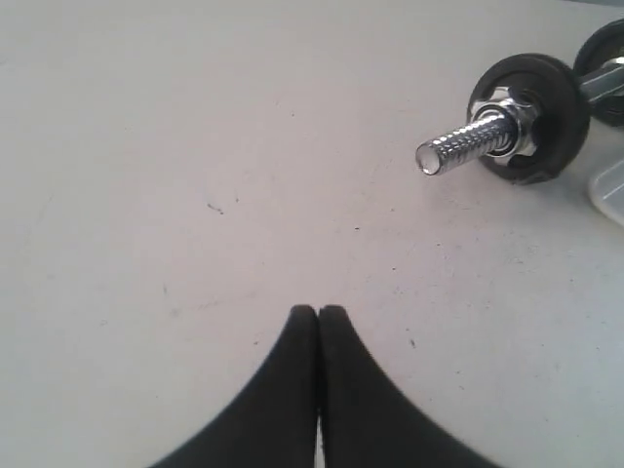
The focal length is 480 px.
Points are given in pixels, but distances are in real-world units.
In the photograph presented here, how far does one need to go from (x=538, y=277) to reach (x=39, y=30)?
45.6cm

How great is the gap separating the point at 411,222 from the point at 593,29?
48.3 centimetres

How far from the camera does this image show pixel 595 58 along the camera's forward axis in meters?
0.43

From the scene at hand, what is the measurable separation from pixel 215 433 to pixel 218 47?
1.447 feet

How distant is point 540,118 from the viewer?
12.80 inches

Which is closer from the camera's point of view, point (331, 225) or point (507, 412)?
point (507, 412)

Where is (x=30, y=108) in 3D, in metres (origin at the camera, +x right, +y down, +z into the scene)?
(-0.203, -0.075, 0.352)

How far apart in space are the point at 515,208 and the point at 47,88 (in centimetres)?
35.9

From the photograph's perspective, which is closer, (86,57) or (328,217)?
(328,217)

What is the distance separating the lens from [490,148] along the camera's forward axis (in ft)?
1.04

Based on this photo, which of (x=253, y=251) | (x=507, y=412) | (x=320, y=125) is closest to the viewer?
(x=507, y=412)

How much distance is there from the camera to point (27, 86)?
1.219 feet

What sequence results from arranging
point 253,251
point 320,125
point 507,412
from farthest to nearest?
point 320,125 → point 253,251 → point 507,412

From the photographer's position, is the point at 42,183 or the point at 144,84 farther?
the point at 144,84

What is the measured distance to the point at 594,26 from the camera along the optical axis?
62.1cm

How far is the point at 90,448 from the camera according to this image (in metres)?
0.20

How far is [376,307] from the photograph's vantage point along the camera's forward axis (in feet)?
0.86

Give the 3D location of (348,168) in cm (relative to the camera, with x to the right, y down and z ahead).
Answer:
(2.8, -3.2, 34.8)

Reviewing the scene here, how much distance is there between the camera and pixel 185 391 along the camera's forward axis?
217mm

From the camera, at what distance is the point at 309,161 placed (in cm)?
34.8

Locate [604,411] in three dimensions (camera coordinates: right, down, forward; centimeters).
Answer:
(14.3, 9.7, 23.5)

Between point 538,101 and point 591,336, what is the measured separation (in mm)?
154

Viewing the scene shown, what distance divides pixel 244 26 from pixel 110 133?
0.22 meters
